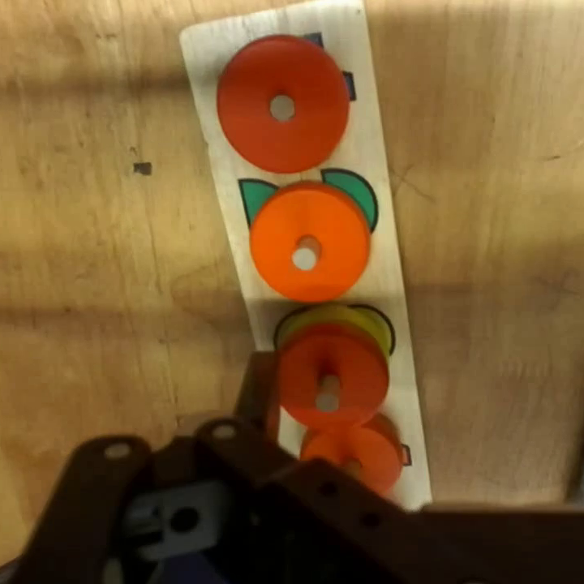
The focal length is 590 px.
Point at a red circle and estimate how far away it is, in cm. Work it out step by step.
Location: (257, 122)
Endpoints: (235, 55), (332, 152)
Size in the image = √((332 − 235)² + (152 − 55)²) = 137 px
True size ≈ 3.6 cm
Depth = focal length × true size ÷ size in the image = 590 × 3.6 ÷ 137 = 15.5 cm
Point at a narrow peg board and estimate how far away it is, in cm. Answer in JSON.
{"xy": [389, 272], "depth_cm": 19.7}
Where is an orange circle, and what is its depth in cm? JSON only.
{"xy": [278, 259], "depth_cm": 17.8}
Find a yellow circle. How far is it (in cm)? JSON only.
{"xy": [379, 327], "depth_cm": 19.4}
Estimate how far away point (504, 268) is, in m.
0.197
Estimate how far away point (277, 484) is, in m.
0.092
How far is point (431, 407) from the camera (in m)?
0.220
